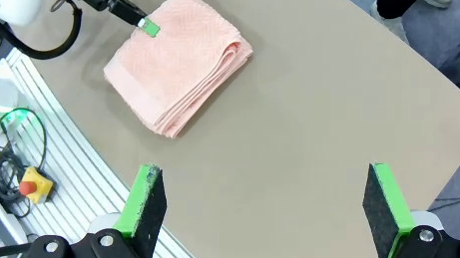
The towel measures twenty-five centimetres across.
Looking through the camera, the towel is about sixty-eight centimetres away.
